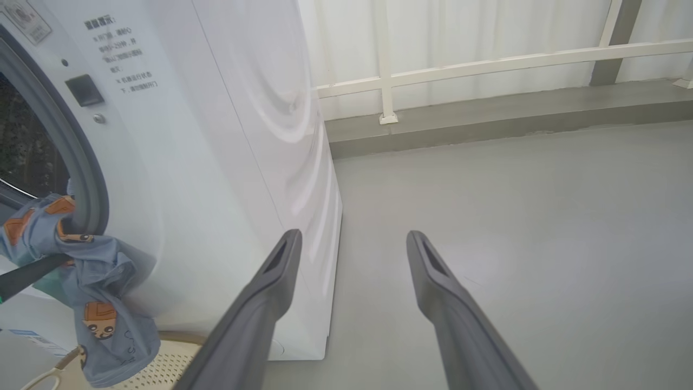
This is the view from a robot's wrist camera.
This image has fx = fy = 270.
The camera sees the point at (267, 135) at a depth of 0.311 meters.
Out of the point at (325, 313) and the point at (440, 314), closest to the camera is the point at (440, 314).
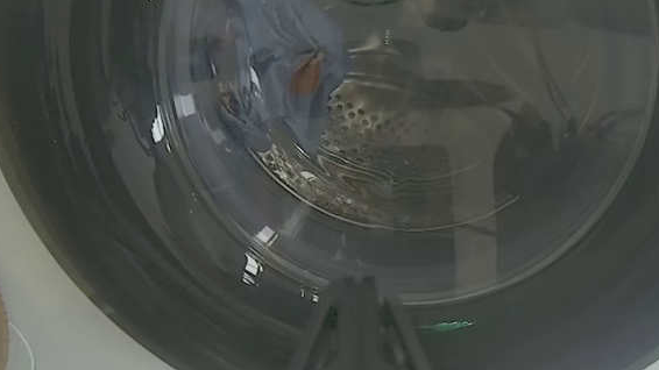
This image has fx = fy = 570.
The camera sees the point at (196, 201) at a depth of 0.402 meters.
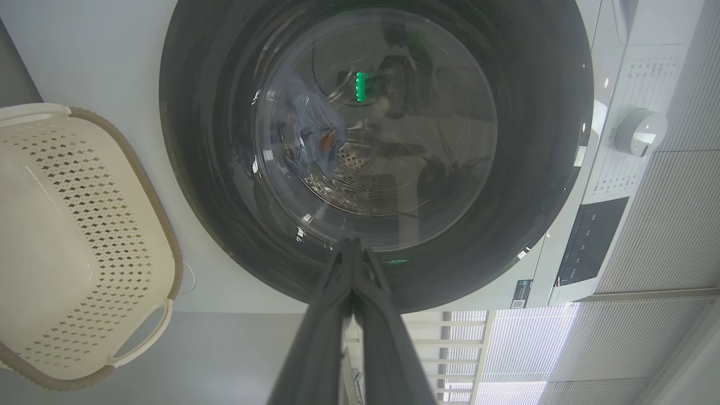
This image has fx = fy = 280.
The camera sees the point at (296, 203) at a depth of 0.414 meters.
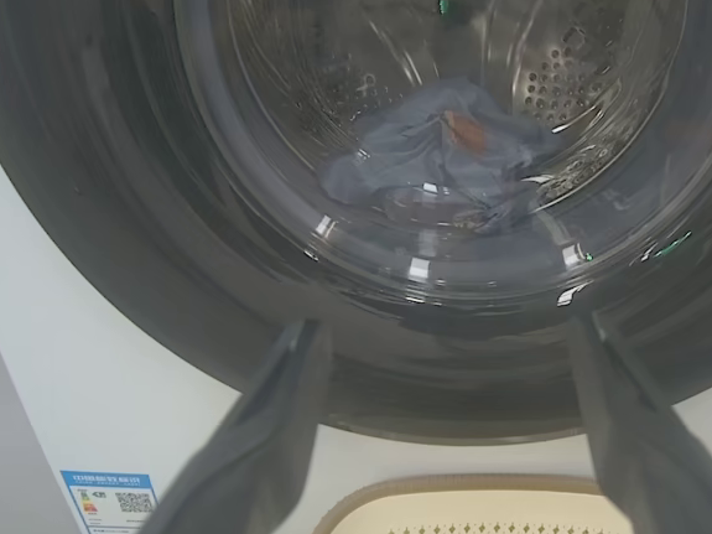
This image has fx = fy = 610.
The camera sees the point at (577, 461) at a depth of 0.463 meters.
